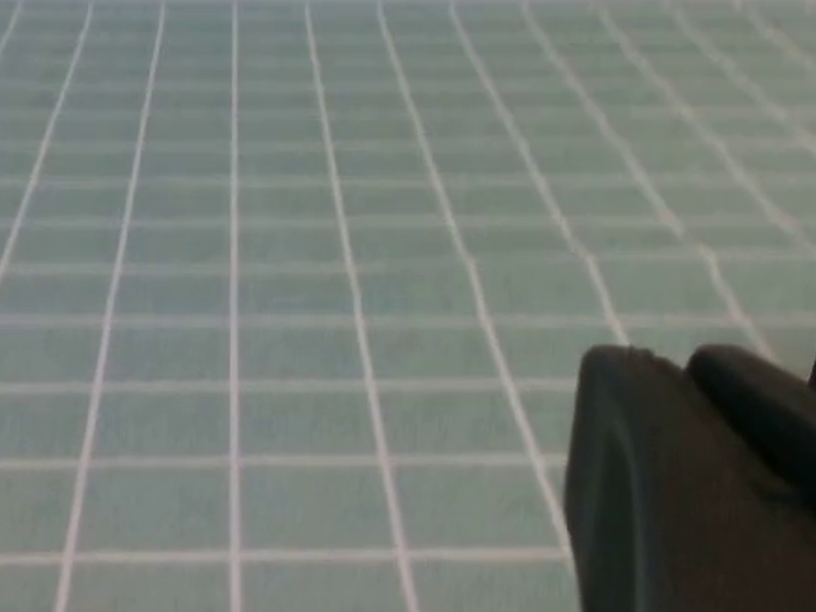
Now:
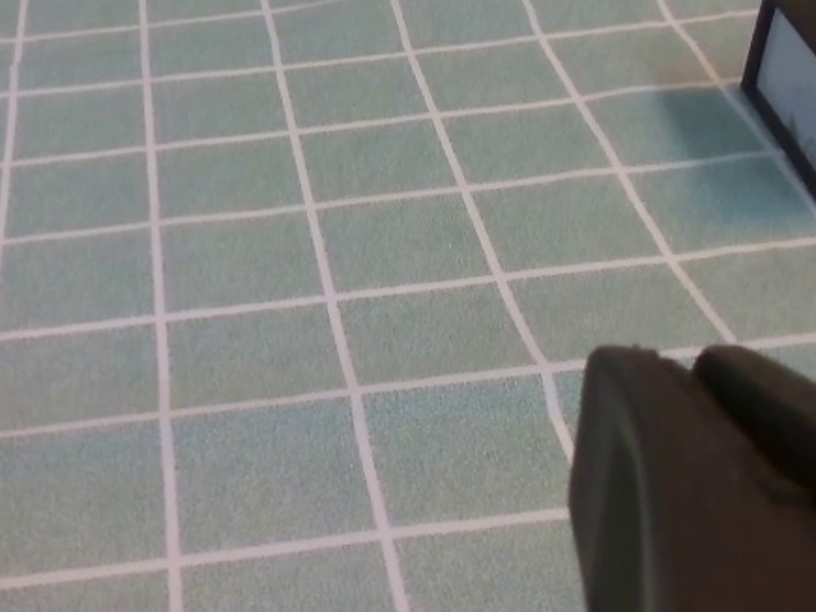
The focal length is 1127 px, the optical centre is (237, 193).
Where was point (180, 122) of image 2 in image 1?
[264, 366]
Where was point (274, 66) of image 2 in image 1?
[356, 321]
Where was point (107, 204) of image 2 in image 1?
[190, 440]
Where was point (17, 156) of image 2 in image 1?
[108, 382]
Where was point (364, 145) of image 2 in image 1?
[440, 408]
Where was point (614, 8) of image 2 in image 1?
[686, 302]
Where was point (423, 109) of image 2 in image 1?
[499, 380]
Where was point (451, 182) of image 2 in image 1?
[526, 456]
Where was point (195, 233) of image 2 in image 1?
[274, 478]
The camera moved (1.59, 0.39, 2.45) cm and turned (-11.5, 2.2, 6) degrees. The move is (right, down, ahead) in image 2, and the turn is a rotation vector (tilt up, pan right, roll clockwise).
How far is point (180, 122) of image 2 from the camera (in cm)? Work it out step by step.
In image 1: (264, 366)
Lens distortion: small
With the camera's turn undone = (264, 366) rotated by (11.5, -2.2, -6) degrees = (227, 137)
Parallax in x = 227 − 180 = 47 px
Pixels from centre = 227 − 237 = -10 px
Depth = (focal length × move right − pixels from centre × move ahead) / parallax = (1127 × 1.59 − (-10) × 2.45) / 47 = (1791.93 − (-24.5)) / 47 = 1816.43 / 47 = 38.6 cm
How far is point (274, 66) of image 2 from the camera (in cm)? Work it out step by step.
In image 1: (356, 321)
Lens distortion: small
With the camera's turn undone = (356, 321) rotated by (11.5, -2.2, -6) degrees = (313, 84)
Parallax in x = 313 − 274 = 39 px
Pixels from centre = 313 − 237 = 76 px
Depth = (focal length × move right − pixels from centre × move ahead) / parallax = (1127 × 1.59 − 76 × 2.45) / 39 = (1791.93 − 186.2) / 39 = 1605.73 / 39 = 41.2 cm
